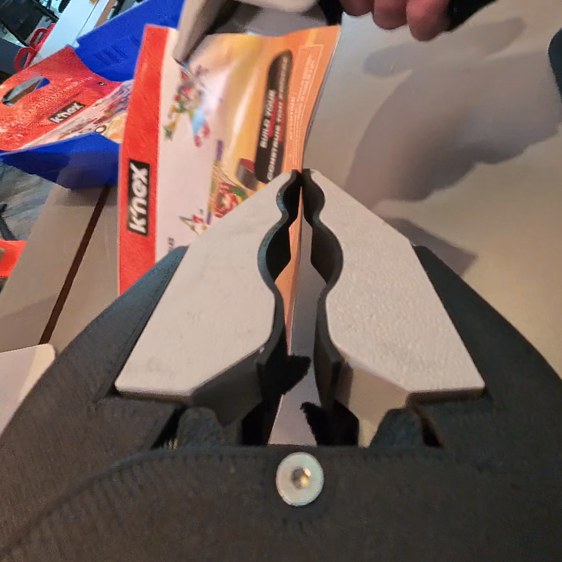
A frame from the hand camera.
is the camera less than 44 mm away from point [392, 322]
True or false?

false

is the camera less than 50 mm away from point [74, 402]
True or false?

false

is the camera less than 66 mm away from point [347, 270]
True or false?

false

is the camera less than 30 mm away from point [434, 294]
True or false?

false

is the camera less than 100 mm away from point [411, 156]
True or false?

false

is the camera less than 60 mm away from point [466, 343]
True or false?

false

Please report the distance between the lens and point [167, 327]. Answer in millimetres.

79 mm

